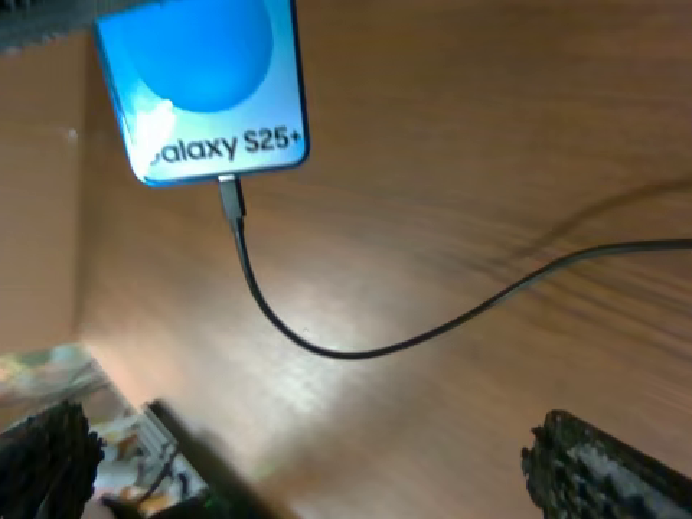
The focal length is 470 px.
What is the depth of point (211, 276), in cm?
53.8
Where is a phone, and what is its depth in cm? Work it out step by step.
Position in the image: (198, 55)
Opposite edges: (113, 101), (300, 74)
Span in the image = sqrt((300 - 113)**2 + (101 - 74)**2) = 189 px
True span ~ 7.6 cm
Distance from the camera = focal length * true span / span in the image = 470 * 7.6 / 189 = 18.9 cm
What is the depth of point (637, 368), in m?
0.243
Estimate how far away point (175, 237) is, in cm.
59.3
